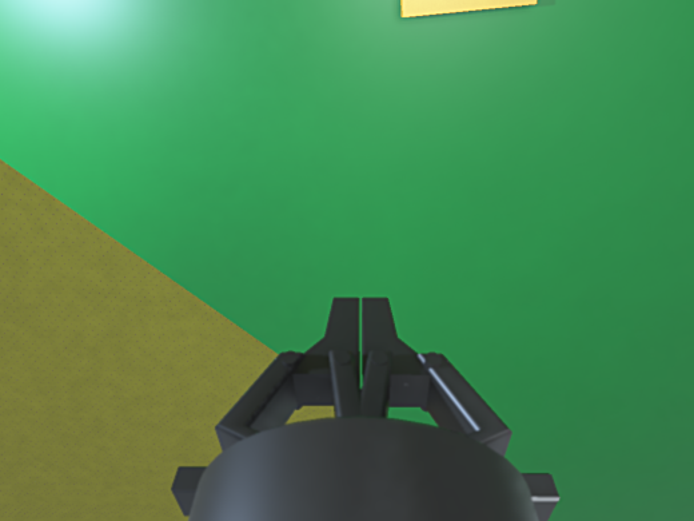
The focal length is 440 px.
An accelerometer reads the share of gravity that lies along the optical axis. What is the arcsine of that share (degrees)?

57

